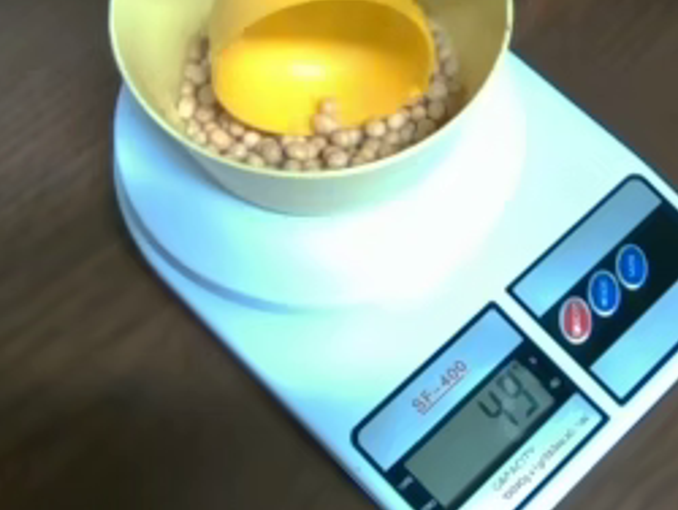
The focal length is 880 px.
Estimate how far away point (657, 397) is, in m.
0.294
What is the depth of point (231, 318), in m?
0.289
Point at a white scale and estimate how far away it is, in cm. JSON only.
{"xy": [467, 321], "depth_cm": 29.3}
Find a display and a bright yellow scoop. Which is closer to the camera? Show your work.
Display: at (492, 421), depth ~ 28.6 cm
Bright yellow scoop: at (318, 31), depth ~ 24.3 cm
Comparison: 24.3 < 28.6
Closer to the camera: bright yellow scoop
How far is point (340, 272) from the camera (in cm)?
28.1
